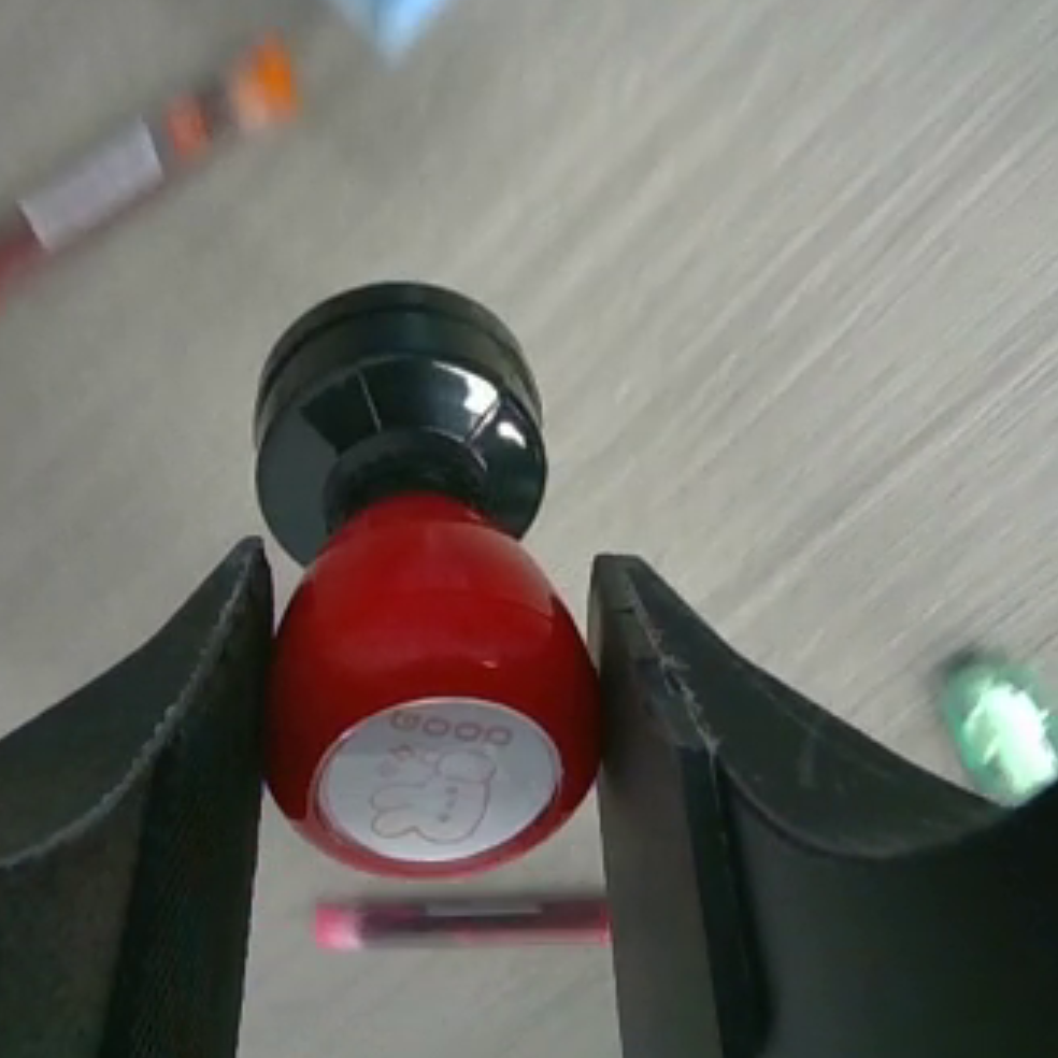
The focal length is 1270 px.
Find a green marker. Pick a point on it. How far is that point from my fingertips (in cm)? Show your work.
Where the fingertips would meet: at (445, 569), depth ≈ 14.9 cm
Green marker: at (1011, 743), depth ≈ 30.0 cm
Forward = object depth - fingertip depth = 30.0 - 14.9 = 15.1 cm
Right of the fingertips ≈ 13.1 cm
Down from the fingertips ≈ 6.0 cm
Distance = √(forward² + right² + down²) = √(15.1² + 13.1² + 6.0²) = 20.9 cm
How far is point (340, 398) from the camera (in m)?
0.149
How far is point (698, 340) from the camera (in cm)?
26.9
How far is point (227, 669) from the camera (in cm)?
10.8
